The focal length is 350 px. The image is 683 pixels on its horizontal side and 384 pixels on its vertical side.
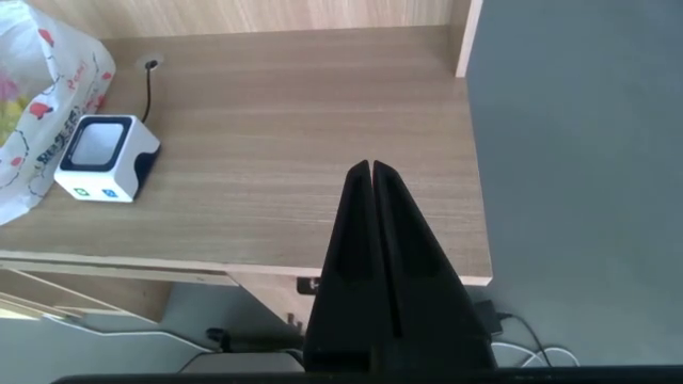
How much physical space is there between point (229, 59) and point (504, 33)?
148.3 centimetres

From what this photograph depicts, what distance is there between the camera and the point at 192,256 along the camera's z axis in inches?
17.20

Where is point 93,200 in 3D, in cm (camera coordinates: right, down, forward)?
(-35.4, 1.3, 49.7)

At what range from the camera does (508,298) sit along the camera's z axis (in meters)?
1.029

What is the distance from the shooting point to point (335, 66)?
610 mm

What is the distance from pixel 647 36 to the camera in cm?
161.8

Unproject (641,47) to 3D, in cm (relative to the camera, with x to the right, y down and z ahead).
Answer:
(138.6, -66.0, 159.0)

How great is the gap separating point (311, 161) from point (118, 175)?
257 mm

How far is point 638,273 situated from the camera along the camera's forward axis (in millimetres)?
1057

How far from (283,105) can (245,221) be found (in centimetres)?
21.3

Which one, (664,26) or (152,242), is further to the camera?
(664,26)

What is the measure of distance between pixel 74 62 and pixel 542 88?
1.602 meters

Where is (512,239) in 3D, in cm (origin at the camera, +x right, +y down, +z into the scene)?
(56.1, 15.8, 113.0)

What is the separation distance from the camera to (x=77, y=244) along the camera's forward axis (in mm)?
462

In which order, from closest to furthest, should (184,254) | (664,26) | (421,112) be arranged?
(184,254) → (421,112) → (664,26)

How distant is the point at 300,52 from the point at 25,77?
0.430 metres

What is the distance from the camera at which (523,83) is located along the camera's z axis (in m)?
1.483

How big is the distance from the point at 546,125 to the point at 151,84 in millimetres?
1390

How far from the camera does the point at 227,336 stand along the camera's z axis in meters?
1.029

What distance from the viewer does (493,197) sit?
3.982ft

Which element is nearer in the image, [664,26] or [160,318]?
[160,318]

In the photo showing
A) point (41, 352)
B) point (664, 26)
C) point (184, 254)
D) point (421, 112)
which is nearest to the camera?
point (184, 254)

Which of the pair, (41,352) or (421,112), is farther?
(41,352)
